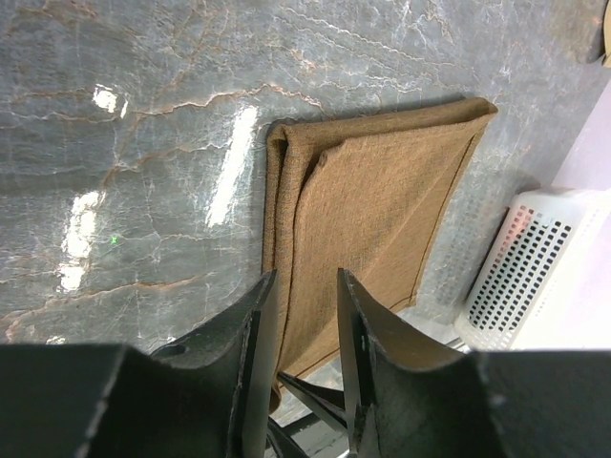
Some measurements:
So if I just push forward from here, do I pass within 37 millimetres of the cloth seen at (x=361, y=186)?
no
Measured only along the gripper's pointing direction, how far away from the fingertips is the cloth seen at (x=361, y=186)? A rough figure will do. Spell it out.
one hundred six millimetres
